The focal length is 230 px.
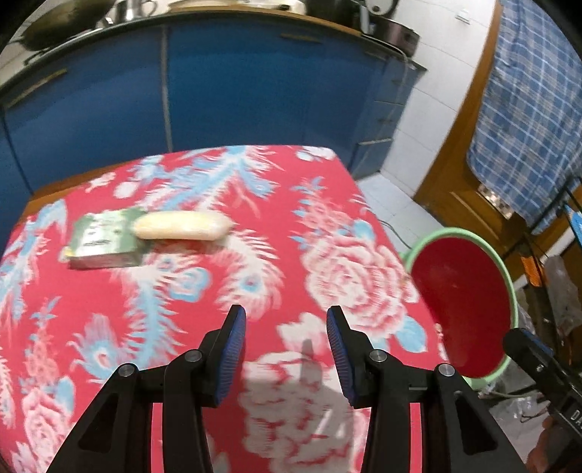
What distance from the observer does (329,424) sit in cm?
12.9

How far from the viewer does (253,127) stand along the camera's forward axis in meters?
0.634

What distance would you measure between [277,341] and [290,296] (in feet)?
0.136

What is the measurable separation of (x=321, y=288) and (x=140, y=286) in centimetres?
16.5

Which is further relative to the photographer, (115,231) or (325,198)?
(325,198)

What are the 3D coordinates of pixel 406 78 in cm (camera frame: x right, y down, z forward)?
(58.6, -81.7, 88.9)

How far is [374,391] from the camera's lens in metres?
0.062

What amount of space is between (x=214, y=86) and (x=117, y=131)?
249 millimetres

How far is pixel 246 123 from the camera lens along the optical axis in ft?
1.992

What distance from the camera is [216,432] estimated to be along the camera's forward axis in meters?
0.114

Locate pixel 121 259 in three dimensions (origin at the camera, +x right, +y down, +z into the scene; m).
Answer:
(-0.157, 0.019, 0.175)

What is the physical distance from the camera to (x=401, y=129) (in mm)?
1198

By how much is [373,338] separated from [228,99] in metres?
0.599

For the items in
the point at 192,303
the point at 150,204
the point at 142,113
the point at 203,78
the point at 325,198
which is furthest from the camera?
the point at 203,78

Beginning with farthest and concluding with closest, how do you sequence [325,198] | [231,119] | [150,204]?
[231,119] → [325,198] → [150,204]

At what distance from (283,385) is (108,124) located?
1.831 feet

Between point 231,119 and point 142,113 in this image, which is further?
point 231,119

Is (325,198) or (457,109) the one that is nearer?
(325,198)

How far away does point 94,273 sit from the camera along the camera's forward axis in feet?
0.563

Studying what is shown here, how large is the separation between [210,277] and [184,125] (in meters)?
0.467

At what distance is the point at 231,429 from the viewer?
11.8 centimetres

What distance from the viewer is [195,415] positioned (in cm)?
4.7

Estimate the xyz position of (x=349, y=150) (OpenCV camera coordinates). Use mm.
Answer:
(285, -419, 1060)
